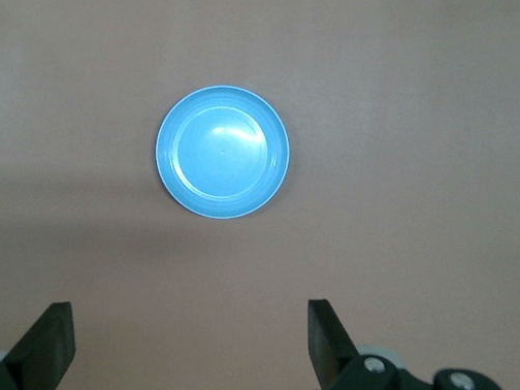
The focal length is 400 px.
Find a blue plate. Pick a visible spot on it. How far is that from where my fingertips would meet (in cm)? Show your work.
Where the fingertips would meet: at (191, 306), depth ≈ 16.4 cm
Blue plate: at (223, 142), depth ≈ 61.0 cm
Ahead = object depth − fingertip depth = 61.0 − 16.4 = 44.6 cm
Right of the fingertips ≈ 1.9 cm
Down from the fingertips ≈ -8.7 cm
Total distance = √(ahead² + right² + down²) = √(44.6² + 1.9² + (-8.7)²) = 45.5 cm
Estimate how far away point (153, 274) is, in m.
0.623
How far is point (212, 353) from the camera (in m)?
0.626
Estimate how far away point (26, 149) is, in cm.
61.6
